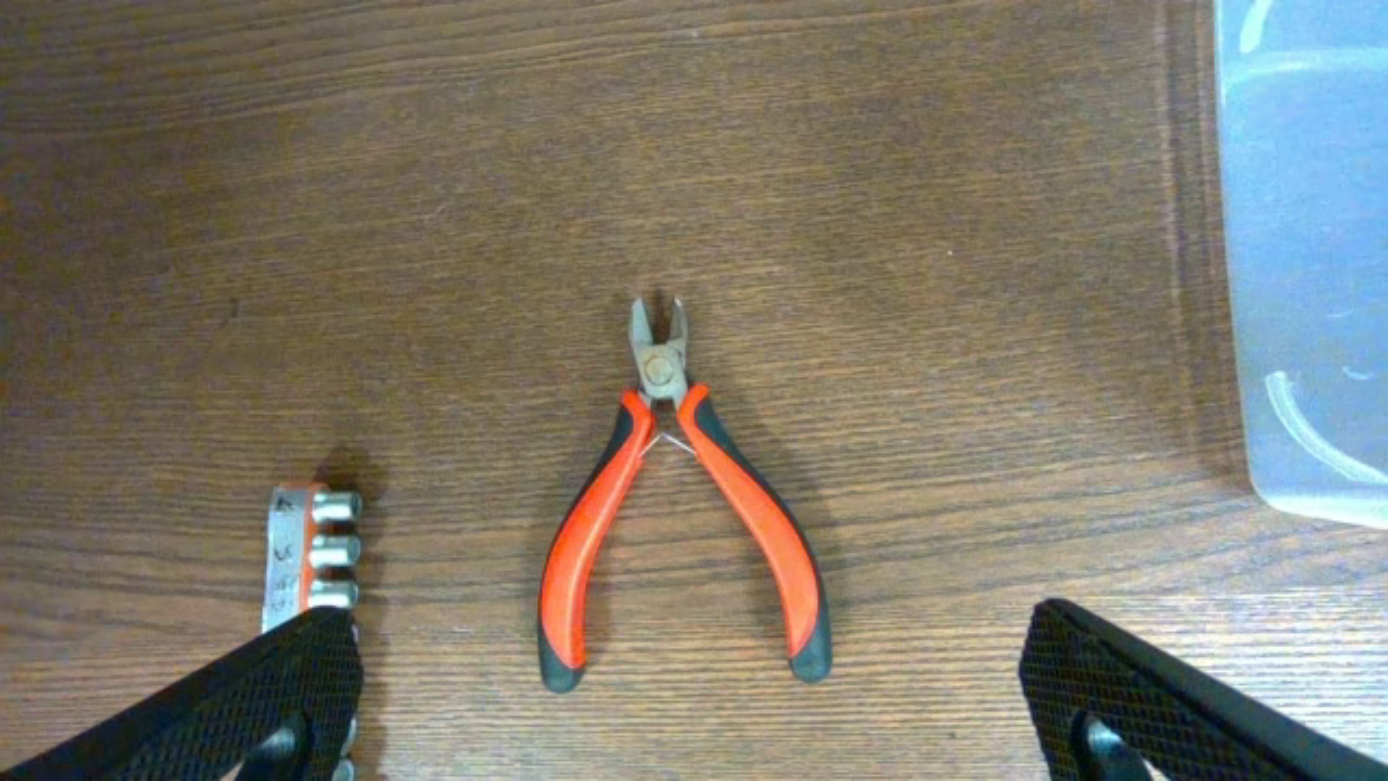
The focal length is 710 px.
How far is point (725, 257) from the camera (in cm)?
20.6
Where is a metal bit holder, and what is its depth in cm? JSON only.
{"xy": [315, 543], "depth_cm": 19.6}
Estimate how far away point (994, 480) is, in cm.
18.7
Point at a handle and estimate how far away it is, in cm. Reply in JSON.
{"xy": [768, 519], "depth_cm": 18.1}
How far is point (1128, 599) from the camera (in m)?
0.178
